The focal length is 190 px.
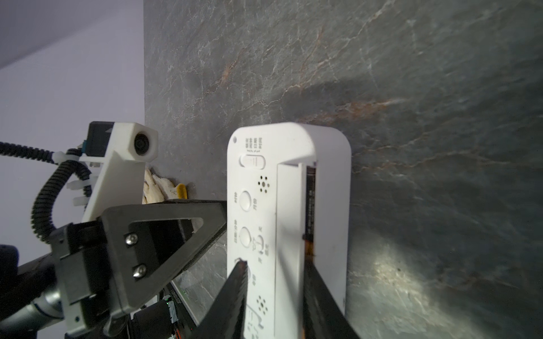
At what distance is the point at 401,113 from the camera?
0.338 ft

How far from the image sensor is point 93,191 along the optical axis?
147 millimetres

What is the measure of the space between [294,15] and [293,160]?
12.3cm

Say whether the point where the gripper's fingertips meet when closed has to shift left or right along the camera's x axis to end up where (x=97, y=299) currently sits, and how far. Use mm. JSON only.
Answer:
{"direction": "left", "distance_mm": 110}

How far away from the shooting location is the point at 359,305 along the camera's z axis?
0.401ft

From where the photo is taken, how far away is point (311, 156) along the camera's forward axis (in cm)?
8.7

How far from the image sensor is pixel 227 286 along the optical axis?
7.5cm

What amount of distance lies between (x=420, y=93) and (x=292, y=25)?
0.353 feet

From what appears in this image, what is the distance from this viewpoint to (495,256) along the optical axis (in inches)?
3.19

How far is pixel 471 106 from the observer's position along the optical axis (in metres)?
0.084

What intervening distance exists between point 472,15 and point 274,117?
4.90 inches

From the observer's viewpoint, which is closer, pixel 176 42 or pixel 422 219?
pixel 422 219

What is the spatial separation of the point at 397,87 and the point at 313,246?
0.299 ft

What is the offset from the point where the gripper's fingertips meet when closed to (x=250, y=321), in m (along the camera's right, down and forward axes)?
(-0.014, 0.034, 0.015)

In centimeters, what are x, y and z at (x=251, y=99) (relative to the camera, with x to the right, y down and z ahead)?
(-2.1, -6.1, 19.1)

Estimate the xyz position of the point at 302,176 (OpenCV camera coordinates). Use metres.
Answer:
(0.014, 0.005, 0.088)

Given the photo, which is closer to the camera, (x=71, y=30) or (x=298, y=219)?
(x=298, y=219)

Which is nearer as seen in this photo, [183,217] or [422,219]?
[422,219]

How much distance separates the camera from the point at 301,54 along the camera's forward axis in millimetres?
148

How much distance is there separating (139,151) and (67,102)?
464 millimetres

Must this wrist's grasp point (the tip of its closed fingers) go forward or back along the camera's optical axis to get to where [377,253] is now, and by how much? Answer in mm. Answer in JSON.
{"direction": "forward", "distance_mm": 19}

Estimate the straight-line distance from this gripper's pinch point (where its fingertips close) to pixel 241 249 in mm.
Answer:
29

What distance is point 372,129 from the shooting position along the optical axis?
0.113 meters

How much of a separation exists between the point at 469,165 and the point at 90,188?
0.258 m

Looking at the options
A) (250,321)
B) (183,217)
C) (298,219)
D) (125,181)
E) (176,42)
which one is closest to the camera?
(298,219)

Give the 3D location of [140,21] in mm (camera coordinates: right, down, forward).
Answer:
(-353, -355, 505)

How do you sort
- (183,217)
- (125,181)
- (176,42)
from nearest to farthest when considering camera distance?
(183,217), (125,181), (176,42)
